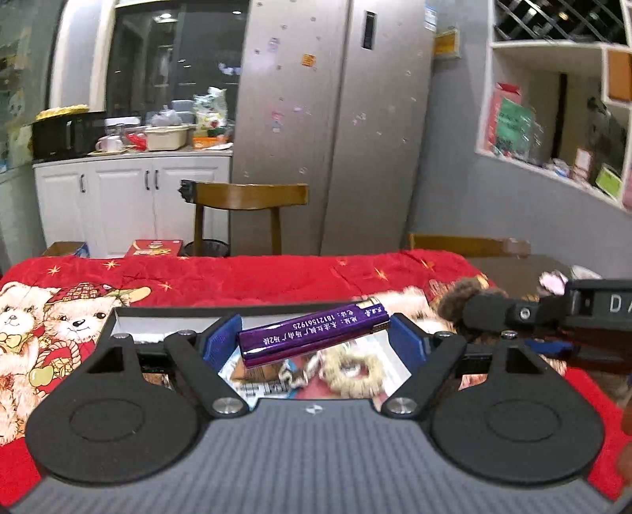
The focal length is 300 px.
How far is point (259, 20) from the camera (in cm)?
96.1
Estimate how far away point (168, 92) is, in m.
1.652
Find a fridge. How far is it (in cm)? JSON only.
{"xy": [336, 119], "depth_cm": 124.6}
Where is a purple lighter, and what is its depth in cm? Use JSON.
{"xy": [314, 336], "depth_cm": 13.6}
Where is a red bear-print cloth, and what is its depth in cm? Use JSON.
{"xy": [237, 277], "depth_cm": 44.7}
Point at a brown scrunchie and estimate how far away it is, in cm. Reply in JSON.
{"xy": [454, 301], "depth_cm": 15.3}
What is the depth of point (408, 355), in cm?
11.6
